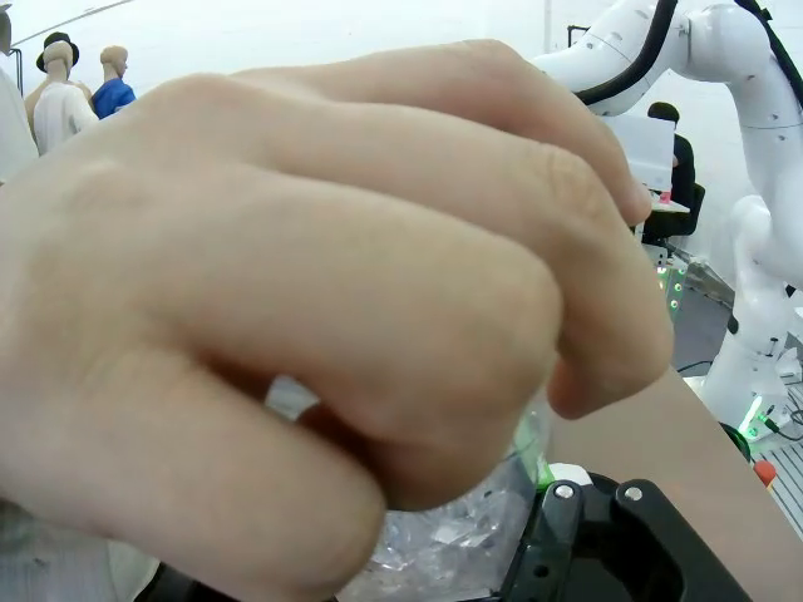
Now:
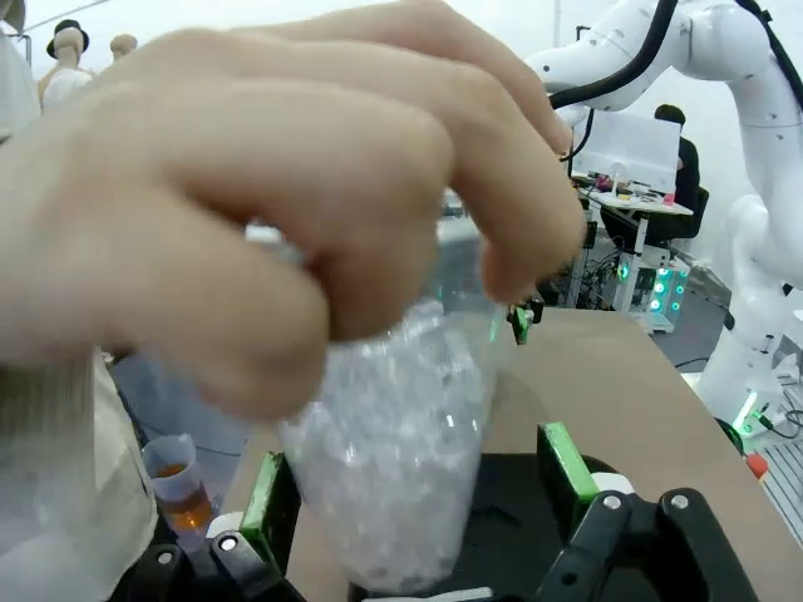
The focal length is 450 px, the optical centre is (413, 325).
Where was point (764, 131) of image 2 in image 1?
[765, 132]
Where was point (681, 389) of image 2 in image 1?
[689, 401]
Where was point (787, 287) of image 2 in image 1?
[790, 289]
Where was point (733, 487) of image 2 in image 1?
[741, 496]
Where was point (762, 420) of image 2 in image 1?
[767, 423]
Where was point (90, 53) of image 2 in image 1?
[80, 66]
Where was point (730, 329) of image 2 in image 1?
[734, 333]
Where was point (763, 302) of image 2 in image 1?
[766, 304]
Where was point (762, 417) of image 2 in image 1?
[767, 419]
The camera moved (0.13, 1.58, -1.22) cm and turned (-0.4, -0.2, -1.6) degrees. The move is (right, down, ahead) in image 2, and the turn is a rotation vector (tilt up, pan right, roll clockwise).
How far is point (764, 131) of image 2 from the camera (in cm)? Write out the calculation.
Same point in image 1: (765, 132)
Lens distortion: too large to triangulate
Depth: about 44.6 cm
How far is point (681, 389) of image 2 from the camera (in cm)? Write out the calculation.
Same point in image 1: (689, 401)
Lens distortion: too large to triangulate
Depth: about 58.3 cm
